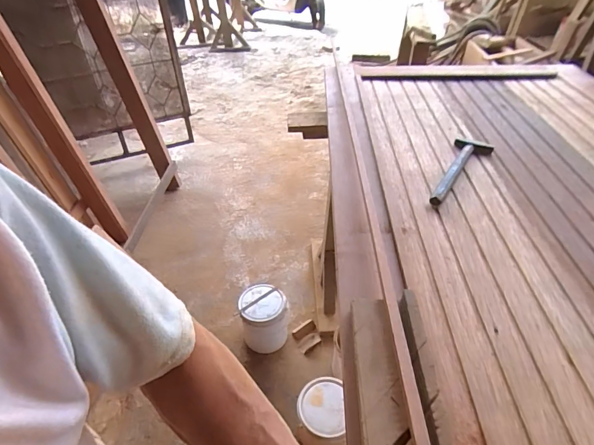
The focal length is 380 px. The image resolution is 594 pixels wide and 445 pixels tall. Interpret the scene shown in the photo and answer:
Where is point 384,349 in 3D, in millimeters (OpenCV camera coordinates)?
(115, 166, 496)

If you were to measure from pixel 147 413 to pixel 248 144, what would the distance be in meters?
1.830

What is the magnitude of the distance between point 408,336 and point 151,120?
201.9cm

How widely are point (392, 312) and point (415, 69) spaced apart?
1.127 metres

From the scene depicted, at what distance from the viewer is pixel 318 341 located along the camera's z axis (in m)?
1.493

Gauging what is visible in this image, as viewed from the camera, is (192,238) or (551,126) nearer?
(551,126)

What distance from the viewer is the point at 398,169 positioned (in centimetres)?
88.0

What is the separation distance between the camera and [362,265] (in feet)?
2.079

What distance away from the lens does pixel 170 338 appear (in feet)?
0.983

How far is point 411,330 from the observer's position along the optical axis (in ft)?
1.635

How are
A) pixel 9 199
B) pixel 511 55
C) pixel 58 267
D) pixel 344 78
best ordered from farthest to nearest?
pixel 511 55 → pixel 344 78 → pixel 58 267 → pixel 9 199

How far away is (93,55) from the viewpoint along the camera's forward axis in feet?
6.714

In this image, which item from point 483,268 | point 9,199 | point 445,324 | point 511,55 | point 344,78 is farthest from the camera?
point 511,55

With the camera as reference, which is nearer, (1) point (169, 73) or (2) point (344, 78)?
(2) point (344, 78)

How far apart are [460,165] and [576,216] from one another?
0.800ft

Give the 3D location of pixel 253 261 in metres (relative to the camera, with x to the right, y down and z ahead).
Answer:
(-0.213, 0.190, 1.859)

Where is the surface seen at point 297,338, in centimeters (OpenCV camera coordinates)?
(0.1, 46.9, 153.3)

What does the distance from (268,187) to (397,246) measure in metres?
1.691

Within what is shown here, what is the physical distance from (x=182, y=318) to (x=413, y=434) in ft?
0.924

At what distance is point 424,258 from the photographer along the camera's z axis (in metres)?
0.657

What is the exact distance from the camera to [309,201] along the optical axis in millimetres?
2209

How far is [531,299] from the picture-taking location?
586 millimetres

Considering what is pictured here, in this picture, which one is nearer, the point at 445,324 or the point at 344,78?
the point at 445,324
